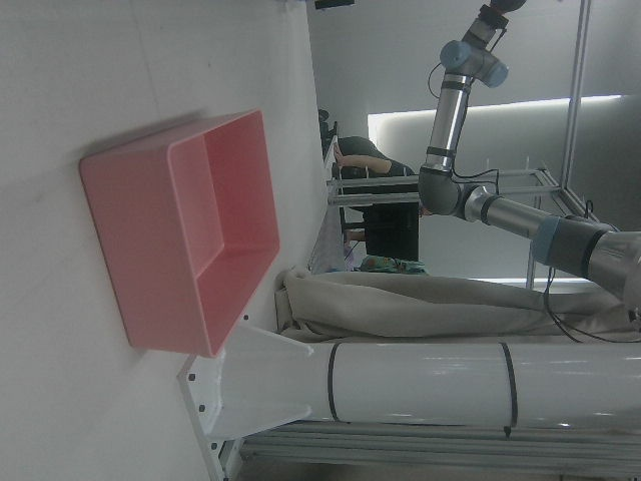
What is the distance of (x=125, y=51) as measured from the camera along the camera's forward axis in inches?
21.37

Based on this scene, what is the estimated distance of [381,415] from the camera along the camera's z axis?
0.695 meters

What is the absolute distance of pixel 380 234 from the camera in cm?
271.5

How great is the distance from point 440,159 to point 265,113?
0.527 m

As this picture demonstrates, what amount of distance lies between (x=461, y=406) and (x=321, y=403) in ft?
0.673

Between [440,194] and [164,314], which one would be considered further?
[440,194]

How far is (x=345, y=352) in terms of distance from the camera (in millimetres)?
729

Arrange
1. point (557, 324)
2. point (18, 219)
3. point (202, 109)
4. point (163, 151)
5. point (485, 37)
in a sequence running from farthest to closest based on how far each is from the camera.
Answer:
1. point (485, 37)
2. point (557, 324)
3. point (202, 109)
4. point (163, 151)
5. point (18, 219)

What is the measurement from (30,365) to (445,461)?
0.673 m

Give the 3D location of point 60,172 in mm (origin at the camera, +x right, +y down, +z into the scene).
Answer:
(-246, -61, 433)

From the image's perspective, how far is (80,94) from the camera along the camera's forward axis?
464 mm

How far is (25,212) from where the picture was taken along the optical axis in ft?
1.282

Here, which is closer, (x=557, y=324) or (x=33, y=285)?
(x=33, y=285)

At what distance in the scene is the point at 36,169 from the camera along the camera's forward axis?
0.403 metres

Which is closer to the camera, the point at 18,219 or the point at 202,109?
the point at 18,219

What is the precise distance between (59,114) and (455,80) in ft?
3.641

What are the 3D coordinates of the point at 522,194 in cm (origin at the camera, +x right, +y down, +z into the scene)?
(77.2, -16.8, 178.9)

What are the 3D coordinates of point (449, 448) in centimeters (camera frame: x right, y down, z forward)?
(21.7, 36.0, 79.3)

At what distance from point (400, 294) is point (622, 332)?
495 millimetres

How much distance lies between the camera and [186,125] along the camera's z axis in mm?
624

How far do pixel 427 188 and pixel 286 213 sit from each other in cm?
42.6

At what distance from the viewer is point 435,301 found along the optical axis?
3.719 ft

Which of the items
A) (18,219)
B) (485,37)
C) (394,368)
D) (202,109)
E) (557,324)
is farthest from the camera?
(485,37)
